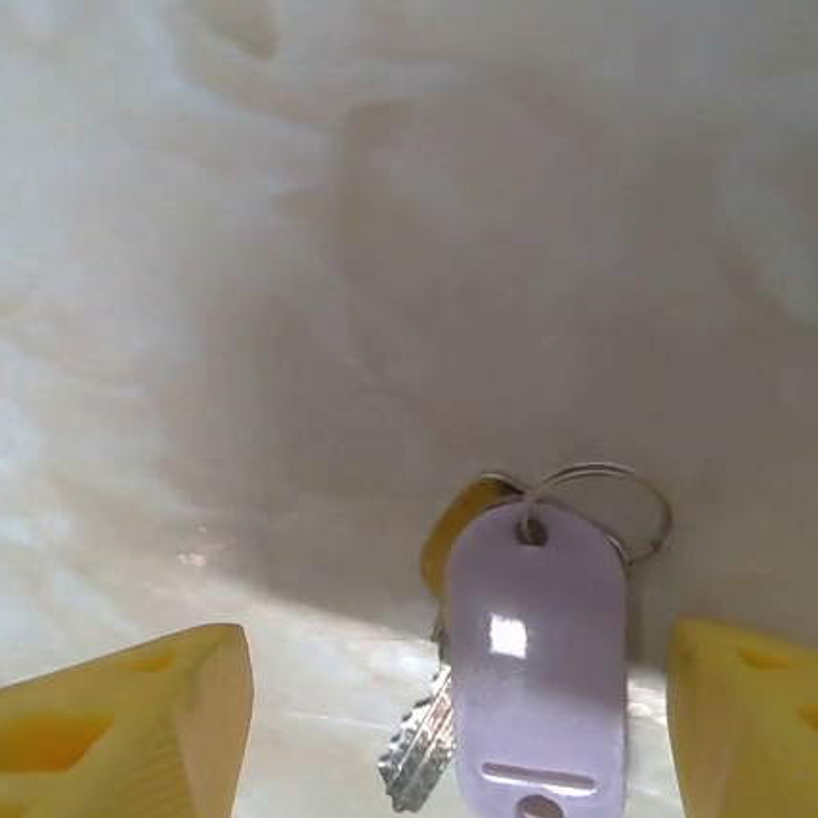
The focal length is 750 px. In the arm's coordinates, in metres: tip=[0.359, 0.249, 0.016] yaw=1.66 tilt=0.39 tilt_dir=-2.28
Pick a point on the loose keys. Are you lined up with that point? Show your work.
Loose keys: at (532, 658)
Spot straight below the gripper: (459, 654)
Offset right in the picture ≈ 0.009 m
Offset up in the picture ≈ 0.000 m
Picture right, in the arm's axes = (cos(yaw), sin(yaw)) = (cos(1.66), sin(1.66)) = (-0.089, 0.996)
Picture up, in the arm's axes = (-sin(yaw), cos(yaw)) = (-0.996, -0.089)
Move = offset right * picture right + offset up * picture up = 0.009 * (-0.089, 0.996) + 0.000 * (-0.996, -0.089) = (-0.001, 0.009) m
Goal = tip + move = (0.359, 0.249) + (-0.001, 0.009) = (0.358, 0.258) m
Length of the move = sqrt((-0.001)^2 + 0.009^2) = 0.009 m
Lined up (within 0.02 m)? 0.009 < 0.02, so yes
